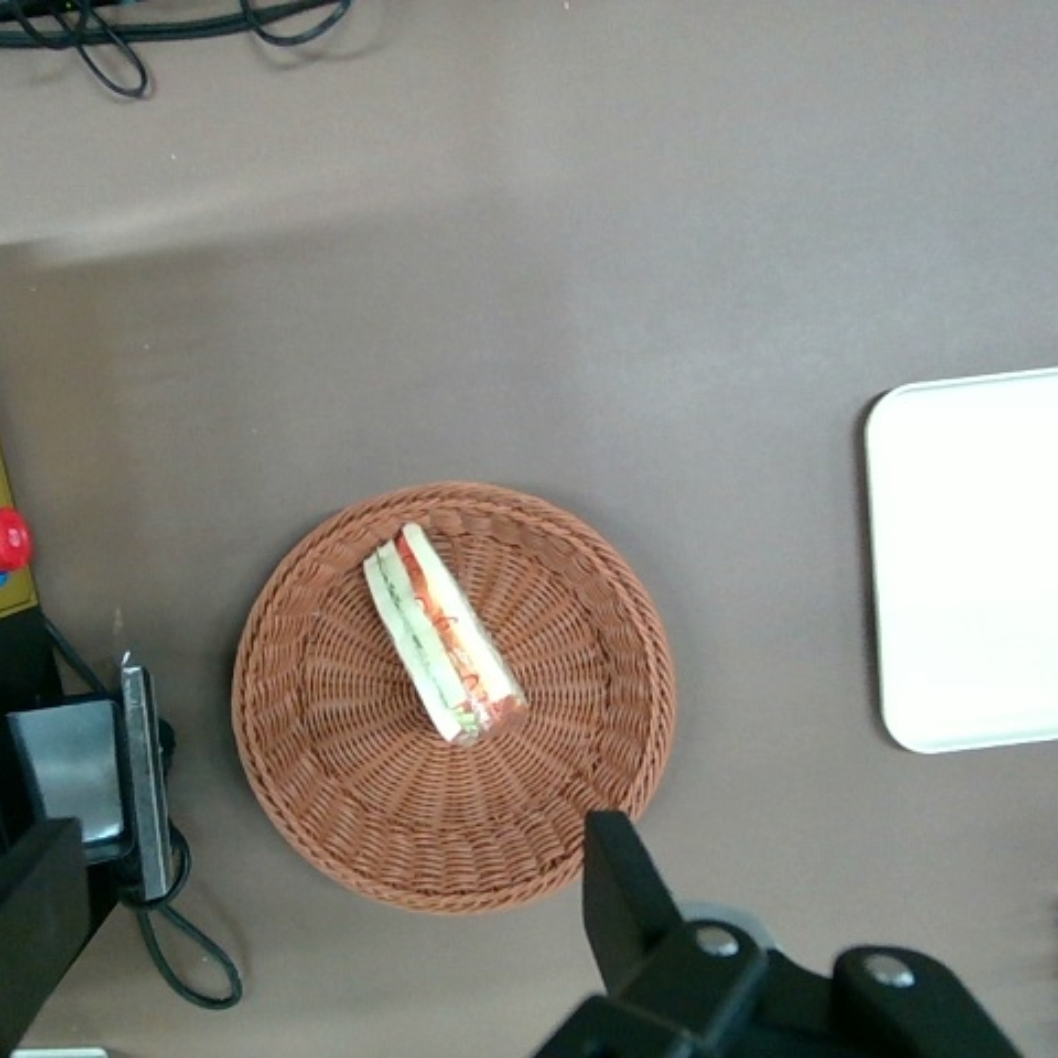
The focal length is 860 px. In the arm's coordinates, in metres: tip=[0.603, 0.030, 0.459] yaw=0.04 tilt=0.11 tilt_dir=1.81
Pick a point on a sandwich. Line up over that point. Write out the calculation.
Sandwich: pixel (441, 631)
Where the gripper would land: (437, 590)
Gap right in the image ~ 0.002 m
Gap up in the image ~ -0.022 m
Image right, in the arm's axes = (cos(yaw), sin(yaw)) = (cos(0.04), sin(0.04)) = (0.999, 0.040)
Image up, in the arm's axes = (-sin(yaw), cos(yaw)) = (-0.040, 0.999)
Move = gap right * image right + gap up * image up = 0.002 * (0.999, 0.040) + (-0.022) * (-0.040, 0.999) = (0.003, -0.022) m
Target = tip + move = (0.603, 0.030) + (0.003, -0.022) = (0.606, 0.008) m
Length of the move = sqrt(0.003**2 + (-0.022)**2) = 0.022 m
Lined up to begin with (within 0.02 m)? 0.022 >= 0.02, so no
